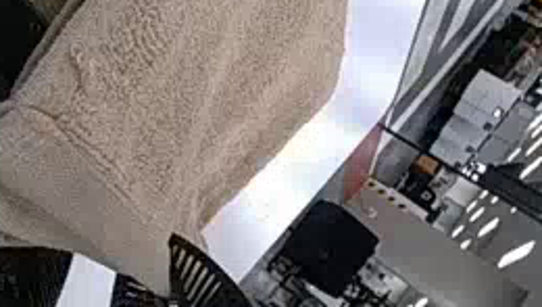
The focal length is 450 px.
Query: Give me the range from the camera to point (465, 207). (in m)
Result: 8.804m
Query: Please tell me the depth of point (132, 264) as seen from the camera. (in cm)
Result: 15.4cm
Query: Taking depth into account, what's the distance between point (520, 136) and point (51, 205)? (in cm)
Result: 971.8cm
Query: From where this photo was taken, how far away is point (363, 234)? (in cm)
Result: 443.3cm
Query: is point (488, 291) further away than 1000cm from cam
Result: Nope
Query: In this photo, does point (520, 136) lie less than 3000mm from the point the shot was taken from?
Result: Nope
